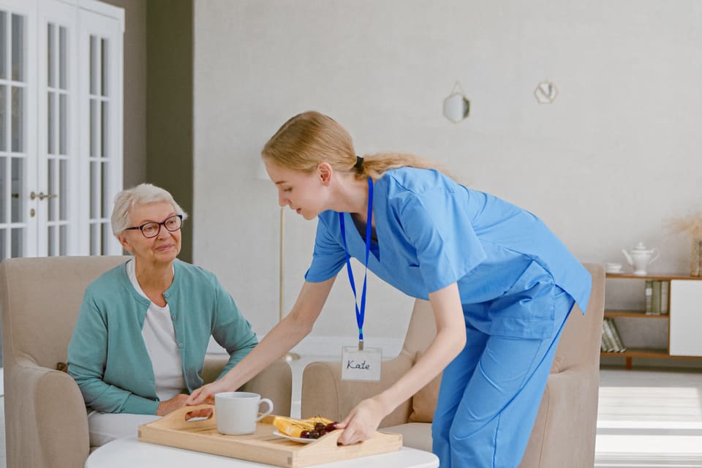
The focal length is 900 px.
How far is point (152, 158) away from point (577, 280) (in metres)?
5.93

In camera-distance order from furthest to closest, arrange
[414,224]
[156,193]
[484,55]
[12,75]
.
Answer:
1. [484,55]
2. [12,75]
3. [156,193]
4. [414,224]

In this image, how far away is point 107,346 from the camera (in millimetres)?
2480

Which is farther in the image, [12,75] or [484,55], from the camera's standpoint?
[484,55]

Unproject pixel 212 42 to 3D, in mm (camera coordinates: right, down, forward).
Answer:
(-1040, -1435, 6777)

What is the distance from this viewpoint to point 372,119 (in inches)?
261

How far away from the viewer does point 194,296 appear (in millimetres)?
2615

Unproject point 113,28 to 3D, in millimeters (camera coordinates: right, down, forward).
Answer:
(-1758, -1519, 6691)

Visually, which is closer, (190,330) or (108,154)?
(190,330)

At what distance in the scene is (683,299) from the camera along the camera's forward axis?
5.96m

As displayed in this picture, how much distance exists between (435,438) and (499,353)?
0.30 m

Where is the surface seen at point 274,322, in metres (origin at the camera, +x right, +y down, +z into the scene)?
(-0.57, 0.65, 6.71)

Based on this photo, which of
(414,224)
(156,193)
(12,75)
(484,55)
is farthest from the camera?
(484,55)

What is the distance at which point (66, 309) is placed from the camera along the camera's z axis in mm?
2773

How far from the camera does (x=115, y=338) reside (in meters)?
2.48

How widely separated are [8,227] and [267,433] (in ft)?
13.6

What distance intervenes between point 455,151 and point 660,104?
57.8 inches

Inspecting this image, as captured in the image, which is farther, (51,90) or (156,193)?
(51,90)

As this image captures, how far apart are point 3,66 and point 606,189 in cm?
408

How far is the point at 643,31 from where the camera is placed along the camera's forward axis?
6336 millimetres

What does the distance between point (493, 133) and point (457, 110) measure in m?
0.31

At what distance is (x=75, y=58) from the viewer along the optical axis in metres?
6.16

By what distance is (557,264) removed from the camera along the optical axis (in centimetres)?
221
